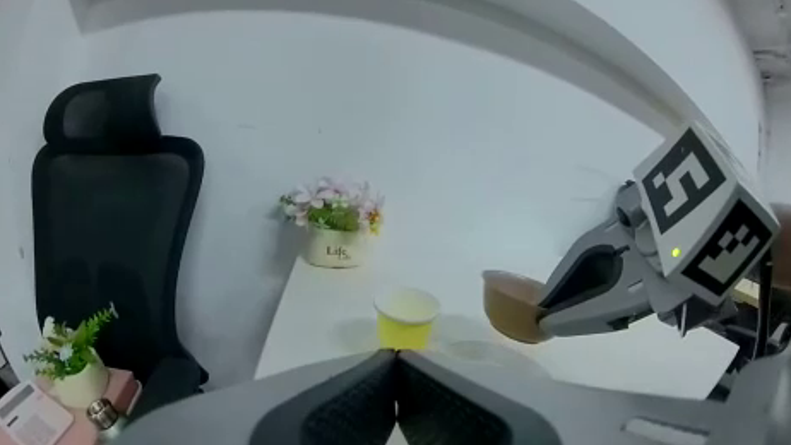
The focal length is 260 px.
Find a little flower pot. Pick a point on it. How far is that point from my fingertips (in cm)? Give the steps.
Where the fingertips would meet: pixel (411, 346), depth ≈ 11.0 cm
Little flower pot: pixel (331, 249), depth ≈ 51.1 cm
Ahead = object depth − fingertip depth = 51.1 − 11.0 = 40.1 cm
Right of the fingertips ≈ -13.5 cm
Down from the fingertips ≈ -1.0 cm
Straight-line distance = √(ahead² + right² + down²) = √(40.1² + (-13.5)² + (-1.0)²) = 42.3 cm
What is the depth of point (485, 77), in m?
0.617
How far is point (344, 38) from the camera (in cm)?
52.4
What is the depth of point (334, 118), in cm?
56.4
